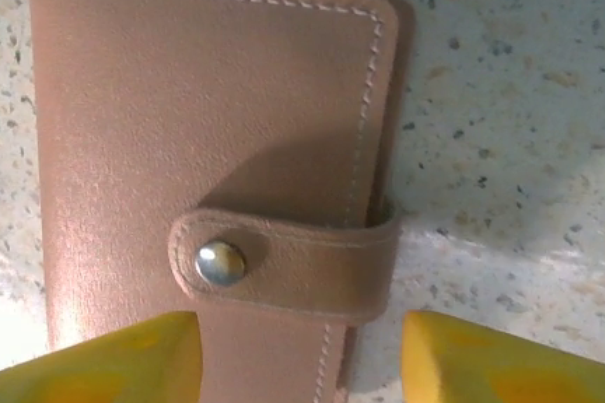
<question>If the end effector should aim straight at the silver snap, what in-plane move is needed (centimeters)? Digits only. Use signs: + is right and down.</question>
<answer>(-1.5, -0.5)</answer>
<question>For a student exercise: find the displacement, in the gripper frame, from the fingertips to the card holder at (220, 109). (Unit: centimeters) Digits only. Count right and down and forward as positive.</question>
<answer>(-1.5, -3.2, 2.5)</answer>
<question>How far back from the lens is the silver snap (centimeters)? Digits only.</question>
<answer>10.5</answer>
